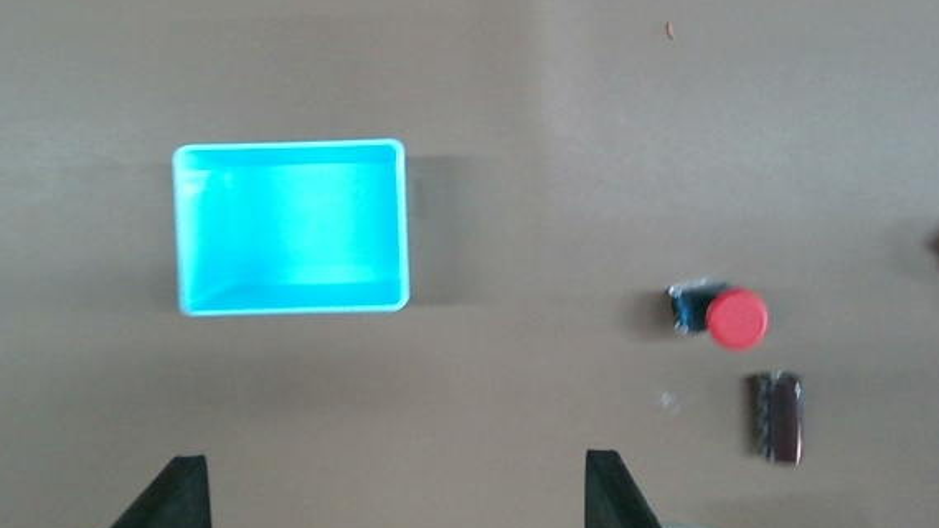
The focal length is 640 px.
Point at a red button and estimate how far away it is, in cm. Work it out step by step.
Location: (738, 317)
Edges: (707, 320), (768, 320)
Span in the image = 768 - 707 = 61 px
Real span: about 3.9 cm
Depth = focal length * real span / span in the image = 640 * 3.9 / 61 = 40.9 cm
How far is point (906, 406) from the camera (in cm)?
48.4
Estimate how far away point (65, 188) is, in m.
0.47
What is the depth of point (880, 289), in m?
0.48
